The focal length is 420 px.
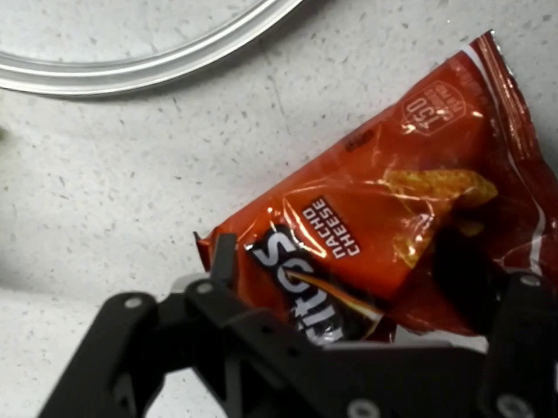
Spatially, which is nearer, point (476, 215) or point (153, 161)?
point (476, 215)

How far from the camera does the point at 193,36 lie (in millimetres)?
165

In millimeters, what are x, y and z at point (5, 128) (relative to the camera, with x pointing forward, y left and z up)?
(187, 124, 37)

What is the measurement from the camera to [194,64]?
16.6 cm

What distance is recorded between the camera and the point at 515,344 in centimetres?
8.7

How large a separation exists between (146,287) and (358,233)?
0.427ft

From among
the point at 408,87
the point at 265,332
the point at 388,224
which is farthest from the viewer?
the point at 408,87

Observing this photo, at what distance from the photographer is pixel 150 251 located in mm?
216

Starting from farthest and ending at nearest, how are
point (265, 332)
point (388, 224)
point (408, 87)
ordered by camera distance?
point (408, 87) > point (388, 224) > point (265, 332)

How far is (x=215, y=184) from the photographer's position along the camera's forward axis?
7.73 inches

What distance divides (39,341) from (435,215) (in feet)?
0.779

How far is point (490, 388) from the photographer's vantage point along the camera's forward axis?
0.246 ft

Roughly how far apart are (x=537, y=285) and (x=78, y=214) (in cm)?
19.2

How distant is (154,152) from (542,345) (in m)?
0.159

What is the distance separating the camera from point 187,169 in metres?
0.193

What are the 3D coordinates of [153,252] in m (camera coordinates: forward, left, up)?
(0.216, 0.065, -0.022)

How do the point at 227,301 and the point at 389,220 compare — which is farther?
the point at 389,220

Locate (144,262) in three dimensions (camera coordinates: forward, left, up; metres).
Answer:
(0.220, 0.071, -0.028)

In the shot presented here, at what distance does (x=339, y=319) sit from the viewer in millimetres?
156

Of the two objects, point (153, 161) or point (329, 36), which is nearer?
point (329, 36)

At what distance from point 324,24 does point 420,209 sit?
7.8 centimetres

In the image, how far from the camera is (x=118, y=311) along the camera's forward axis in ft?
0.346

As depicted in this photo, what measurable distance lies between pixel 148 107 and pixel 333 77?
0.260ft
